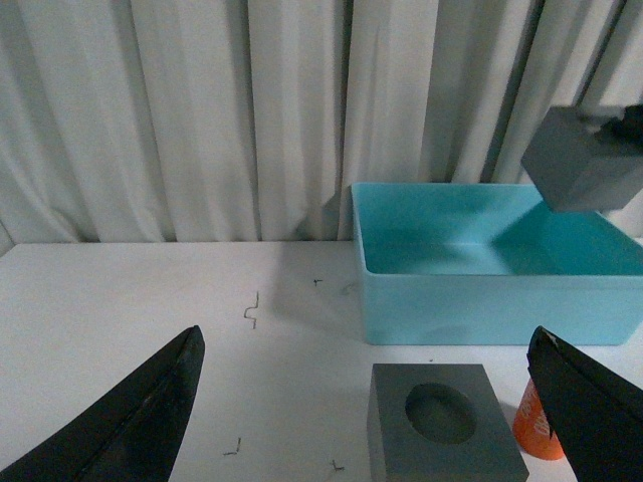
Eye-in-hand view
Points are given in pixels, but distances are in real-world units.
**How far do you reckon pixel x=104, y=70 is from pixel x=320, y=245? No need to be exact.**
Approximately 14 inches.

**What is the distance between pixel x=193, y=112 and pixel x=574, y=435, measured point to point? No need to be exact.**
Approximately 21 inches.

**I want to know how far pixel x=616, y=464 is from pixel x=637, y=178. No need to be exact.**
Approximately 12 inches.

